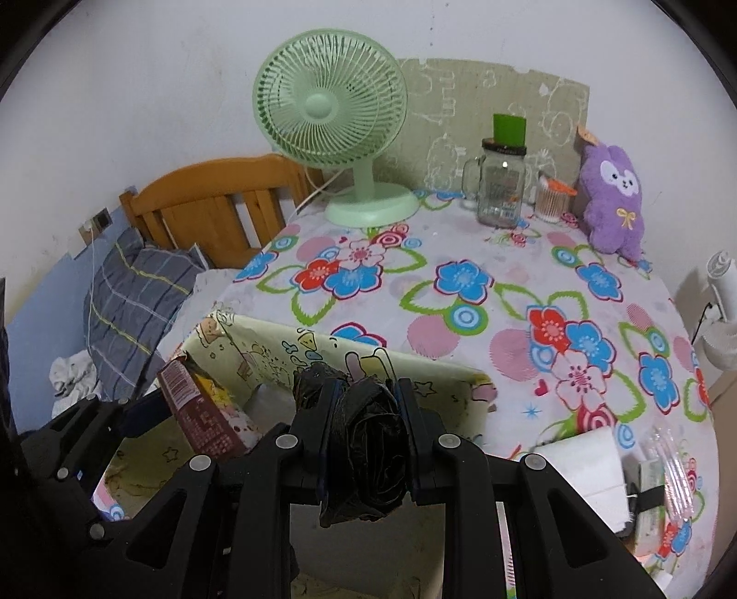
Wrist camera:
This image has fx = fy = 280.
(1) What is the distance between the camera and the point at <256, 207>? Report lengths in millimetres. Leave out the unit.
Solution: 673
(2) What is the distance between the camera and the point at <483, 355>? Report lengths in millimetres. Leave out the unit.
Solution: 255
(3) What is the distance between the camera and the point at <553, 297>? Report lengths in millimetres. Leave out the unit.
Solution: 295
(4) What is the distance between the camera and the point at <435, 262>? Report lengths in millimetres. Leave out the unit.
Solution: 363
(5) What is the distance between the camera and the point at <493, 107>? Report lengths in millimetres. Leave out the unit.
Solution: 376
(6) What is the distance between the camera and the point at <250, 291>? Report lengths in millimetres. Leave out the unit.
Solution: 368
